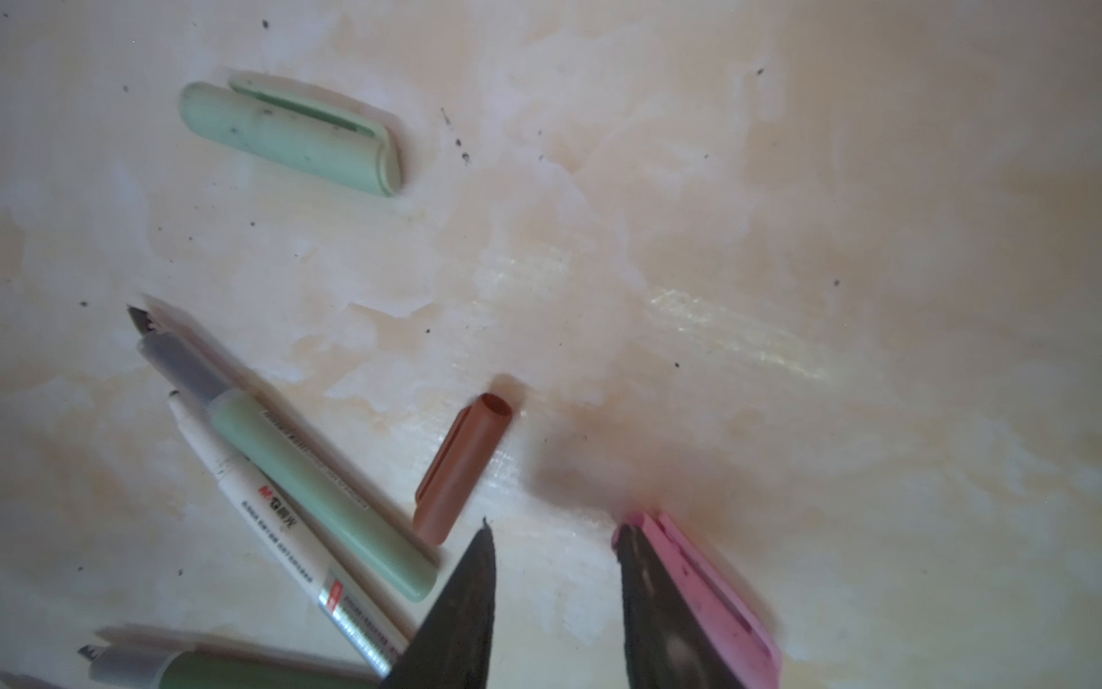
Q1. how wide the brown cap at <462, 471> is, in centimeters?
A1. 1.4 centimetres

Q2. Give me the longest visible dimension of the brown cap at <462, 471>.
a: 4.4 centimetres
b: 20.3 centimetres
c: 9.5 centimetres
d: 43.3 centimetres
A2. a

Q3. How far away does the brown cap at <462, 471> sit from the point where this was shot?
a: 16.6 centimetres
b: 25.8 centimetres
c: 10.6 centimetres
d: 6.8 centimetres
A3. c

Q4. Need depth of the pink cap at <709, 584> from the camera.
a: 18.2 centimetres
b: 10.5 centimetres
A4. b

